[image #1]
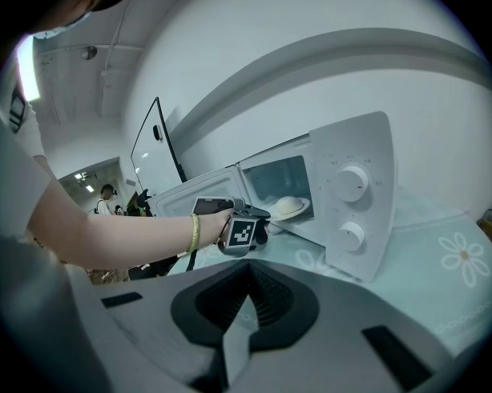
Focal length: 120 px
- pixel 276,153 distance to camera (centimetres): 26.2
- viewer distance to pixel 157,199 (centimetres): 36.6
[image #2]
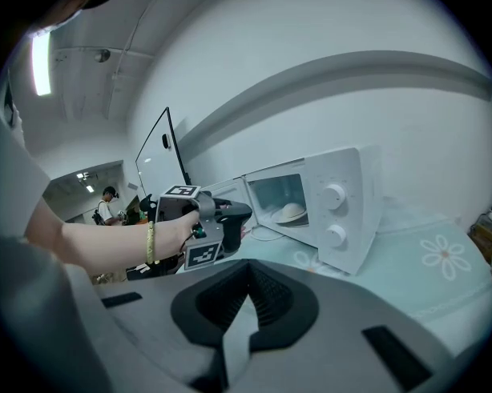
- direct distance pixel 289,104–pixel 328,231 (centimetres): 77.4
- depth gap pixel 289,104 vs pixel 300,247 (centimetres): 28.0
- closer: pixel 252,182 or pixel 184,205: pixel 184,205
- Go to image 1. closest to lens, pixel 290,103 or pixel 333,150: pixel 333,150
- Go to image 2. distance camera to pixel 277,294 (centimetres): 6.4
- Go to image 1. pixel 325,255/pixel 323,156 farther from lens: pixel 325,255
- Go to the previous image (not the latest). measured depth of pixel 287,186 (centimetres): 58.4
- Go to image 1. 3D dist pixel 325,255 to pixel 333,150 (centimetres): 23.5
